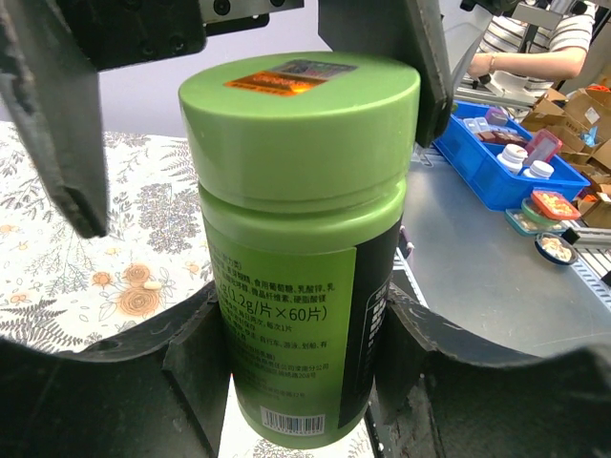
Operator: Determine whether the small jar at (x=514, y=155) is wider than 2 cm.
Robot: Yes.
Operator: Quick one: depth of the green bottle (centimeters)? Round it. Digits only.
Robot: 6
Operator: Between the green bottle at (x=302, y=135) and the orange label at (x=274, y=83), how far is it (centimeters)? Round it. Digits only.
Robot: 2
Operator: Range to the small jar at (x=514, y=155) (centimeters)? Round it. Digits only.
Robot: 70
